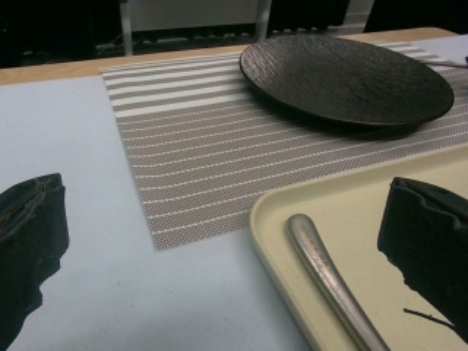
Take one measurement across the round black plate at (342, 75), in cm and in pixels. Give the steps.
Real span ≈ 20.1 cm
Edges: (239, 59), (452, 102)
Apparent span = √((452 - 239)² + (102 - 59)²) = 217 px
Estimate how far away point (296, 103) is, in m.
0.283
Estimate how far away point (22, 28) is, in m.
1.543
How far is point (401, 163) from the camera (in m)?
0.232
